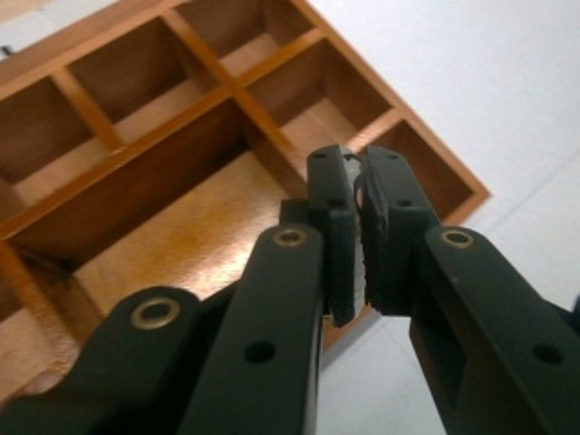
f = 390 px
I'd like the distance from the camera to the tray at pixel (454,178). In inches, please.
I'd say 7.8 in.

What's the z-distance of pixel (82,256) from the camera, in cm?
It's 22.3 cm away.

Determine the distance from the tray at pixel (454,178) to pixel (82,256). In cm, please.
Looks like 20.3 cm.

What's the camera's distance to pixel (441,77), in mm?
It's about 268 mm away.

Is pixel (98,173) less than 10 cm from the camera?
No

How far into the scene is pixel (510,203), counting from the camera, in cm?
24.1 cm or so.

